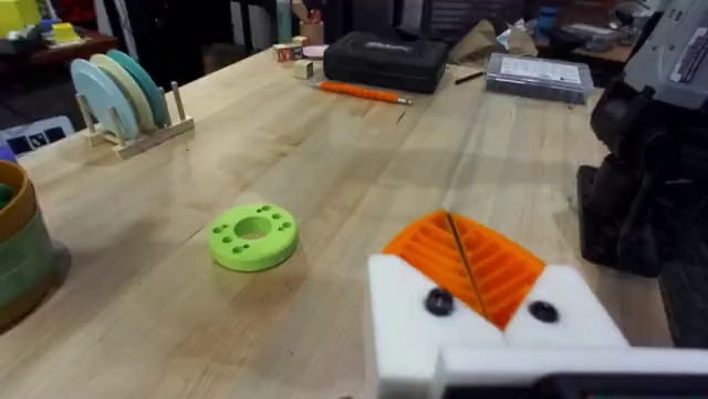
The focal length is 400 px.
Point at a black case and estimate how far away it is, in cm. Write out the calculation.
Location: (370, 60)
Edge pixels: (324, 53), (444, 69)
Apparent size = √((444 - 324)² + (69 - 53)²) = 121 px
Real size ≈ 23.5 cm
Depth = focal length · real size / apparent size = 400 · 23.5 / 121 = 77.7 cm
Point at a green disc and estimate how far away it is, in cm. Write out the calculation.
Location: (254, 231)
Edge pixels: (208, 237), (297, 237)
Apparent size = 297 - 208 = 89 px
Real size ≈ 8.6 cm
Depth = focal length · real size / apparent size = 400 · 8.6 / 89 = 38.7 cm
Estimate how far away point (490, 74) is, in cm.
79.6
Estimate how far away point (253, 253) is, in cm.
38.0
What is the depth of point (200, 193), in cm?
48.9
